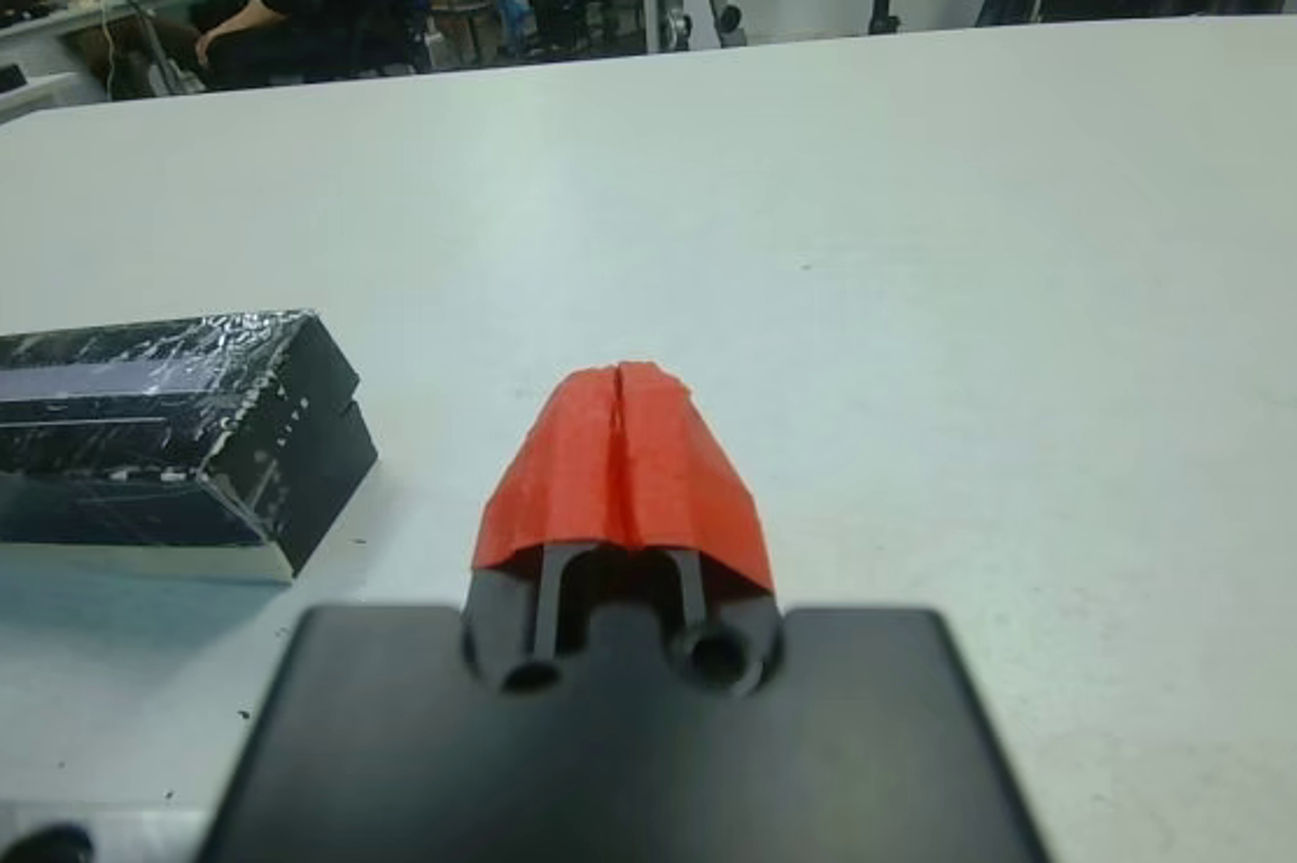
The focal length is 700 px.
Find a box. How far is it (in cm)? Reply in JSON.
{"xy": [124, 453], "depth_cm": 14.8}
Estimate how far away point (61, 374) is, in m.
0.174
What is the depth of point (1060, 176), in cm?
34.0
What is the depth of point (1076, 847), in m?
0.104
